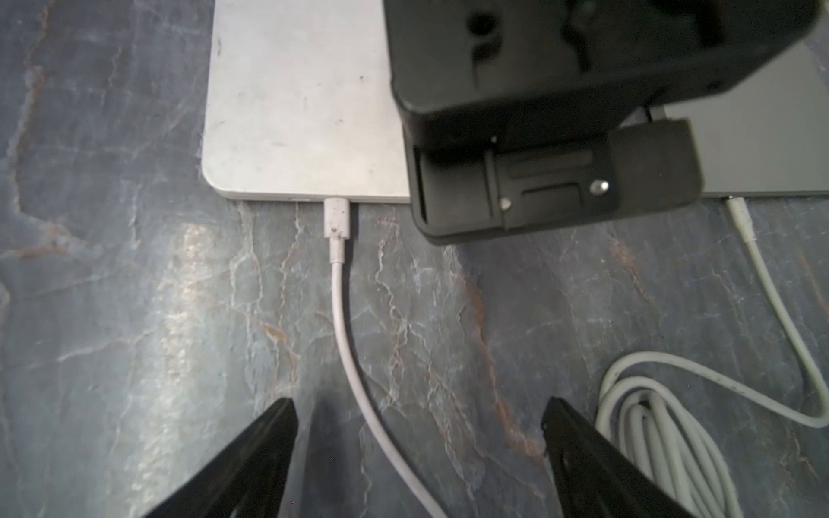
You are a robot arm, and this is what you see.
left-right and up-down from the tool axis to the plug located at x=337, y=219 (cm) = 3.3 to the left, then 4.5 up
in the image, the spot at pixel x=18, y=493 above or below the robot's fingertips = below
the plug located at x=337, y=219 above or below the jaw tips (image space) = above
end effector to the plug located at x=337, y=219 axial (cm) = 5.3
